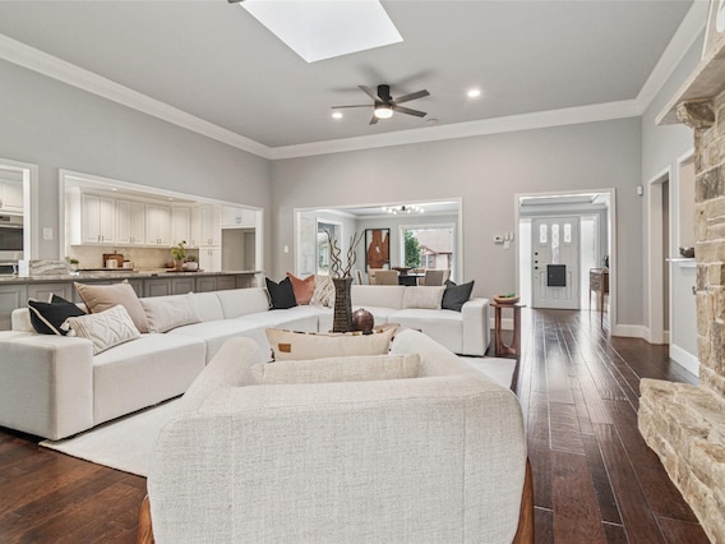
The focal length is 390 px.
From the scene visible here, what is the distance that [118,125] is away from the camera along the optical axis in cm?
467

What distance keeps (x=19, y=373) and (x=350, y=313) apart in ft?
6.82

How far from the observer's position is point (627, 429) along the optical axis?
2.34m

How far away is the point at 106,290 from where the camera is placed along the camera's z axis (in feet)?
10.4

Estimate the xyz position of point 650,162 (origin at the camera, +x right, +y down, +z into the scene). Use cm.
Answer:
(343, -130, 457)

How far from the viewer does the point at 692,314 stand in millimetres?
3410

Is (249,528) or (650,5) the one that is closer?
(249,528)

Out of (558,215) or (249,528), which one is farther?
(558,215)

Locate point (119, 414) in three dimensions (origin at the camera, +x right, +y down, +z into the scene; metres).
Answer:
(-1.55, 0.91, 2.59)

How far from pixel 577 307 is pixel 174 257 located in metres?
8.62

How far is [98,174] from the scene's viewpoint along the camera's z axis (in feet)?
14.7

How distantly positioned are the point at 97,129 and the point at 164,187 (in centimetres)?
94

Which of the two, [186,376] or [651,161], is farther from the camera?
[651,161]

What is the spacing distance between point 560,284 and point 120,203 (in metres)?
9.09

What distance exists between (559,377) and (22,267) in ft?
16.6

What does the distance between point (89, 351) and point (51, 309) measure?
0.43 m

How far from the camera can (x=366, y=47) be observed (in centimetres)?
373

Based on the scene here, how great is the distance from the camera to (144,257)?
8.33 m

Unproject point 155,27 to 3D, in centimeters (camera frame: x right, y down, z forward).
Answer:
(-177, -210, 346)

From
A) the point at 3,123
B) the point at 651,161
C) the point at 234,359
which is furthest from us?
the point at 651,161

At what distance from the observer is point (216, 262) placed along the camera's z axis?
8316 mm

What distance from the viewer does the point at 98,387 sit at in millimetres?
2485

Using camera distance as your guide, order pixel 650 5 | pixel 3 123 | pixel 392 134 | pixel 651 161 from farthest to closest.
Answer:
pixel 392 134, pixel 651 161, pixel 3 123, pixel 650 5
